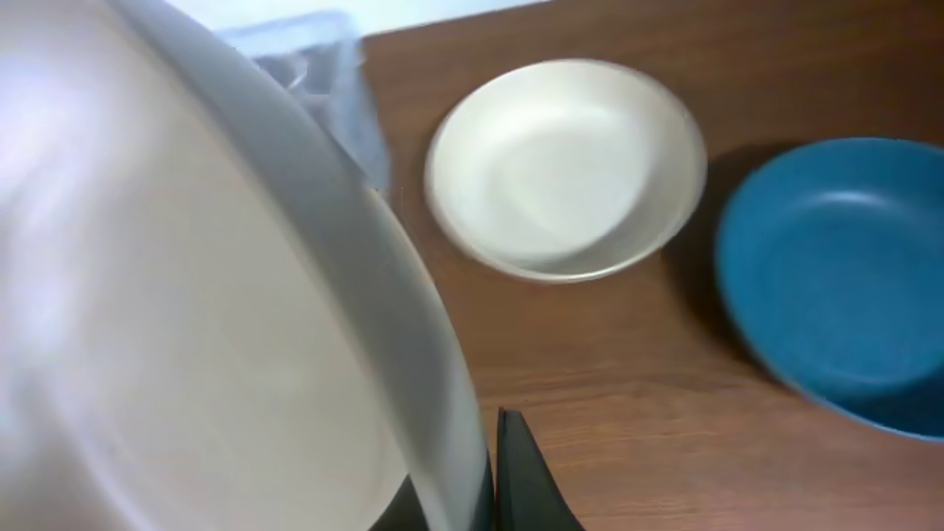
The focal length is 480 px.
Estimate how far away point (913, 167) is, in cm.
33.2
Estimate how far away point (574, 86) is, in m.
0.418
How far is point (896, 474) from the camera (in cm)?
28.8
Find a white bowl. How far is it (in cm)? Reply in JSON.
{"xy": [565, 164], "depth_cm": 42.2}
